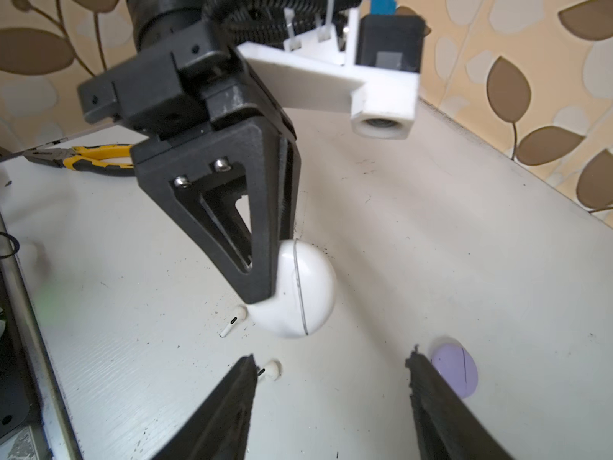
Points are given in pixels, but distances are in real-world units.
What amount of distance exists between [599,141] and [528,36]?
0.21 meters

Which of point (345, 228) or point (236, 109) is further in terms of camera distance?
point (345, 228)

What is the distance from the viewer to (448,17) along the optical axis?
47.8 centimetres

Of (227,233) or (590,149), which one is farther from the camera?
(590,149)

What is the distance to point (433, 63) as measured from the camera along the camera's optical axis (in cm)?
54.0

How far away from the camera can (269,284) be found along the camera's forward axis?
0.426 feet

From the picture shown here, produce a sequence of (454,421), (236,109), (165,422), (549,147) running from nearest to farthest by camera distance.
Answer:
(454,421)
(236,109)
(165,422)
(549,147)

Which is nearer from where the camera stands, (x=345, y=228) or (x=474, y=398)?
(x=474, y=398)

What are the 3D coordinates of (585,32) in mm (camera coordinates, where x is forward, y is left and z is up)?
(341, -423, 281)

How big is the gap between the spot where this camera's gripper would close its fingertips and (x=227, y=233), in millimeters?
83

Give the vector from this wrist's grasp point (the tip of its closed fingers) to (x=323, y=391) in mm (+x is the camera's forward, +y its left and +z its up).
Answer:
(172, -11, -107)

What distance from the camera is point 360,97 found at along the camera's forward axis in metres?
0.12

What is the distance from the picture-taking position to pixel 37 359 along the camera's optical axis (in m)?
0.28

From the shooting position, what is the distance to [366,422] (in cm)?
25.4

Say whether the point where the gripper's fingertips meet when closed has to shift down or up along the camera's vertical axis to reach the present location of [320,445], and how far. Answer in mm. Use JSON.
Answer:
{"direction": "down", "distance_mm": 139}

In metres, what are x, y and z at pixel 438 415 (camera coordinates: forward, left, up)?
(0.067, -0.036, -0.046)

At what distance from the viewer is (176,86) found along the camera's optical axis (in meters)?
0.10

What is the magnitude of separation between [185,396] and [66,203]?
0.938ft

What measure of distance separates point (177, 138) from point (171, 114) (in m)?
0.01

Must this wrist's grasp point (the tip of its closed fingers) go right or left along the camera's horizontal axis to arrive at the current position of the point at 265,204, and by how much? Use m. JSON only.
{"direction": "left", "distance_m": 0.027}

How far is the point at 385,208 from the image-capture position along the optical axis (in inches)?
15.47

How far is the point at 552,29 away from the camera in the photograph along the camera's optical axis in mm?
369

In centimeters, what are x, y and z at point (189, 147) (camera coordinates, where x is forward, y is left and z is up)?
(12.1, 5.1, 3.5)

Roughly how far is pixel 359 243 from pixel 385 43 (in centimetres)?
26.7

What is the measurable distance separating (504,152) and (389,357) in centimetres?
48.9

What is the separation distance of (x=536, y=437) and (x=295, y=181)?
34.6 centimetres

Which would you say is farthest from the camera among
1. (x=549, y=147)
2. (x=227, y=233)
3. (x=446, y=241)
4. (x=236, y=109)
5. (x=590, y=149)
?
(x=549, y=147)
